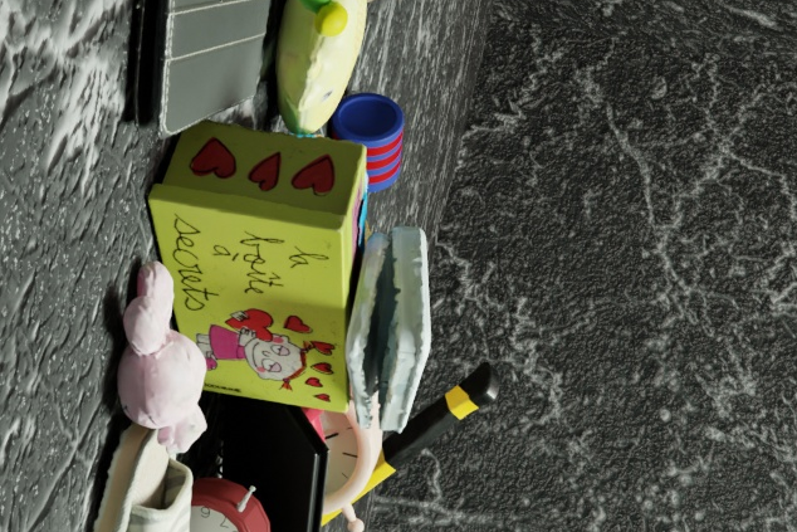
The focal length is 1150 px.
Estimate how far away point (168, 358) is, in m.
0.655
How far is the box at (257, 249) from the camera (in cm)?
76.0
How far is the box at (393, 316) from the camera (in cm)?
80.6
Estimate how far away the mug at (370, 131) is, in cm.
123.1
